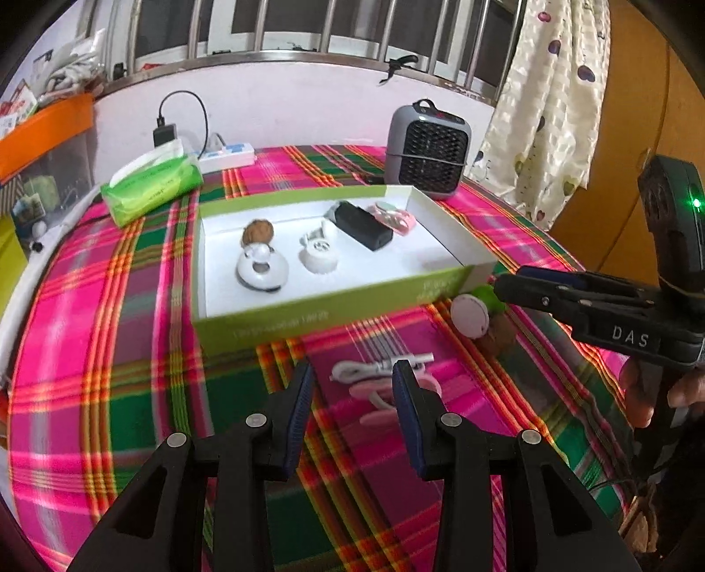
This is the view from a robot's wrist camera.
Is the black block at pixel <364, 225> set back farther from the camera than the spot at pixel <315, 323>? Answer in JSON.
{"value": true}
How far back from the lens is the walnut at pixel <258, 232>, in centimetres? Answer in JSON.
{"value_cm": 21.4}
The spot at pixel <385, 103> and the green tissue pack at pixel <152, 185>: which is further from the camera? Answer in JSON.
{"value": "spot at pixel <385, 103>"}
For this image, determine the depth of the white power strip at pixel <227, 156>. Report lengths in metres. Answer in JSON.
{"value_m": 0.362}
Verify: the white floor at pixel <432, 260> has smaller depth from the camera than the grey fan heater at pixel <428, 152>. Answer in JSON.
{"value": true}
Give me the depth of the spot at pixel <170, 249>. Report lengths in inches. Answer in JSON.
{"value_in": 8.6}
